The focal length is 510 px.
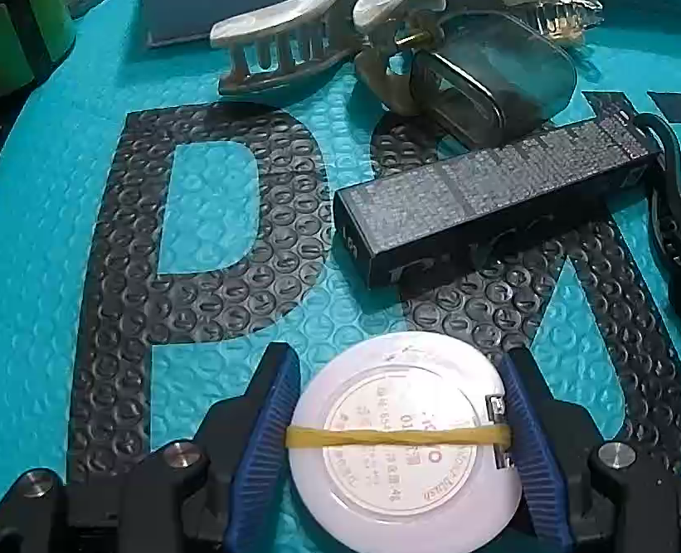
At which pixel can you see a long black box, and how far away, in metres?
[500,195], 0.142 metres

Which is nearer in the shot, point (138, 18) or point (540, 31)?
point (540, 31)

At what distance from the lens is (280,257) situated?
15.2 centimetres

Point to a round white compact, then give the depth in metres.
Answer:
(406, 457), 0.104 metres

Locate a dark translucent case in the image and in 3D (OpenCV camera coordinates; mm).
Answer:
[492,79], at (49, -64, 151)

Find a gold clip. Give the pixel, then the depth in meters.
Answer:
(550,4), 0.202 meters

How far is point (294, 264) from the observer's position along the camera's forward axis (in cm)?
15.1

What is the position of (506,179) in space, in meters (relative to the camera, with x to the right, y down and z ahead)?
(0.050, -0.029, 0.146)

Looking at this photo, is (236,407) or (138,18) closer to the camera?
(236,407)

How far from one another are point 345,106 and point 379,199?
0.069 meters

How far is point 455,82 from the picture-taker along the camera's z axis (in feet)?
0.509

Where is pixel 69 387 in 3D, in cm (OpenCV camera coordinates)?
(-7.7, 3.3, 12.8)

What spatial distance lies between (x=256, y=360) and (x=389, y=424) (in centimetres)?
4.3

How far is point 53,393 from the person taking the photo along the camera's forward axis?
12.6 centimetres

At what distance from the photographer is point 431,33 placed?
17.9 centimetres

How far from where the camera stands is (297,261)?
151 millimetres

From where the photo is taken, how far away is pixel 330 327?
0.139 m

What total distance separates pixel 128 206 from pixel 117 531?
11.8 centimetres

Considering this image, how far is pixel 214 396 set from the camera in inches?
5.04

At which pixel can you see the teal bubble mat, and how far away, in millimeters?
(15, 261), 151 millimeters

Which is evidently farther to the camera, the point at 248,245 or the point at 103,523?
the point at 248,245

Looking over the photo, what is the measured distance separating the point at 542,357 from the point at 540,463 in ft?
0.188
